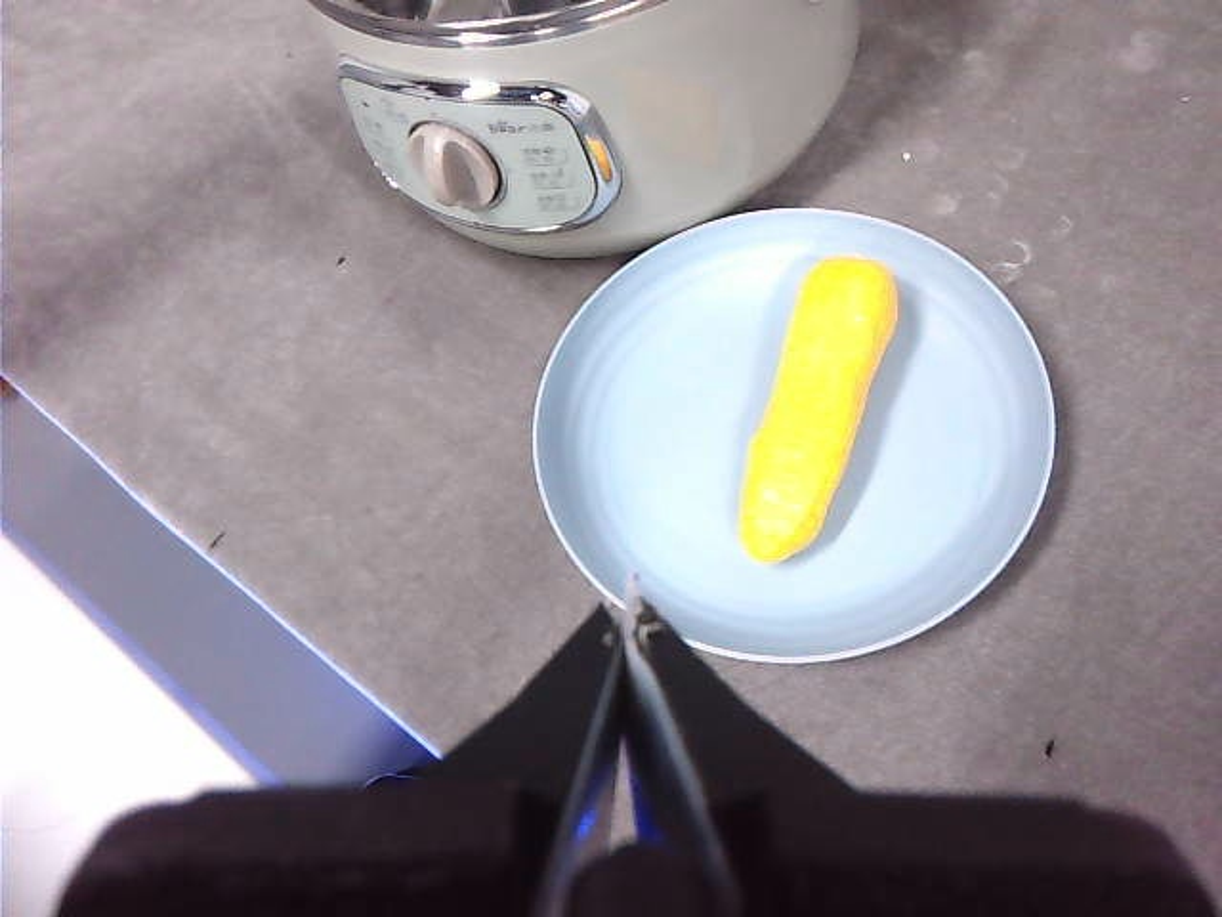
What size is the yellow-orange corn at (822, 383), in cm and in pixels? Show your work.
Physical size ≈ 13.1 cm
Edges: (766, 562), (863, 258)
Apparent size = sqrt((863 - 766)^2 + (562 - 258)^2) = 319 px
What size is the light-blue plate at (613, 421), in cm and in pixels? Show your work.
Physical size ≈ 20.0 cm
Edges: (533, 436), (1056, 436)
Apparent size = 1056 - 533 = 523 px
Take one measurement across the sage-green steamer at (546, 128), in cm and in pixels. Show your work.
Physical size ≈ 20.0 cm
Edges: (356, 128), (818, 128)
Apparent size = 818 - 356 = 462 px
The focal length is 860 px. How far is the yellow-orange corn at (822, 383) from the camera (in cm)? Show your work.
Distance from the camera = focal length * physical size / apparent size = 860 * 13.1 / 319 = 35.3 cm
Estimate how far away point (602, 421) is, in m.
0.37
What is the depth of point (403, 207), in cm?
46.1
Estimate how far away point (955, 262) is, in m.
0.35
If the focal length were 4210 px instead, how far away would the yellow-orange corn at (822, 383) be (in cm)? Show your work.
Distance from the camera = focal length * physical size / apparent size = 4210 * 13.1 / 319 = 172.9 cm
